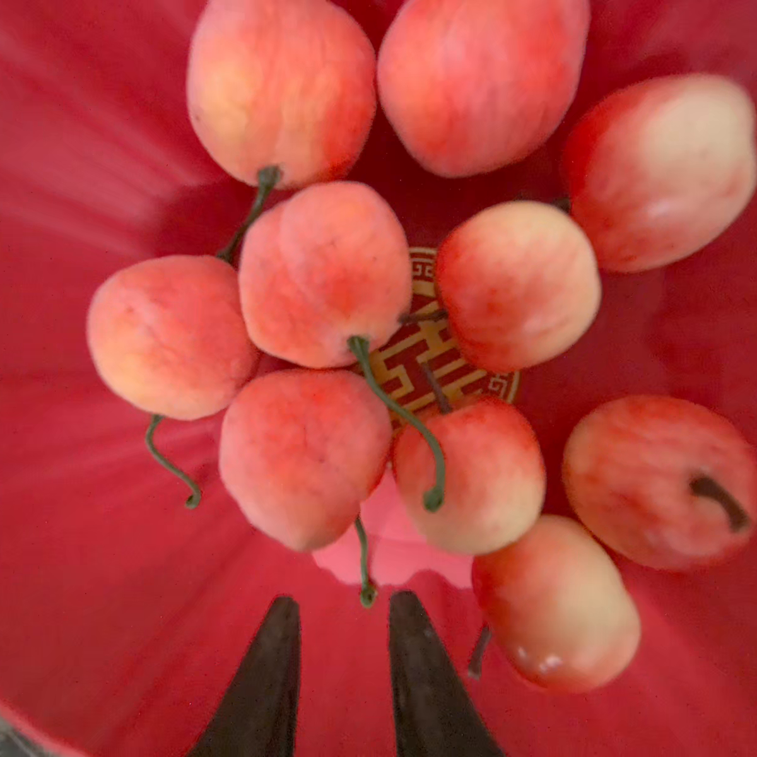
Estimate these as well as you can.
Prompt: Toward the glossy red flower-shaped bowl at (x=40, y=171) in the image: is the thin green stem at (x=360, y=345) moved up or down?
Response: up

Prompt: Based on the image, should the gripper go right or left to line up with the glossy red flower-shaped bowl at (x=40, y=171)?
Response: left

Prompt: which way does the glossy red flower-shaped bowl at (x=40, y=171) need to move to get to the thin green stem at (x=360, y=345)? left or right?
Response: right

